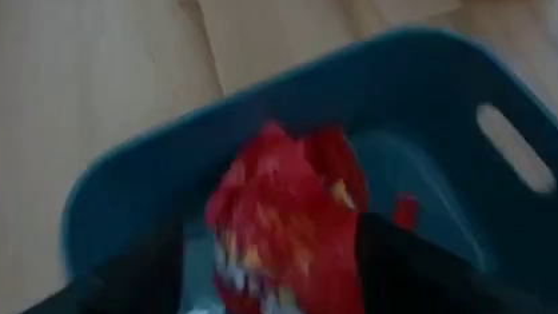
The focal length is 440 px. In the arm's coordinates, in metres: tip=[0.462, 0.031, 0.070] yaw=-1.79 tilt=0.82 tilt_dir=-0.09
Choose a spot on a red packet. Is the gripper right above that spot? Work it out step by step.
Red packet: pixel (290, 247)
Spot straight below the gripper: (266, 260)
Offset right in the picture: about 0.008 m
Offset up in the picture: about 0.004 m
Picture right, in the arm's axes = (cos(yaw), sin(yaw)) = (cos(-1.79), sin(-1.79)) = (-0.217, -0.976)
Picture up, in the arm's axes = (-sin(yaw), cos(yaw)) = (0.976, -0.217)
Move = offset right * picture right + offset up * picture up = 0.008 * (-0.217, -0.976) + 0.004 * (0.976, -0.217) = (0.002, -0.009) m
Goal = tip + move = (0.462, 0.031) + (0.002, -0.009) = (0.464, 0.022) m
Distance to move = sqrt(0.002^2 + (-0.009)^2) = 0.009 m
Lined up (within 0.02 m)? 0.009 < 0.02, so yes
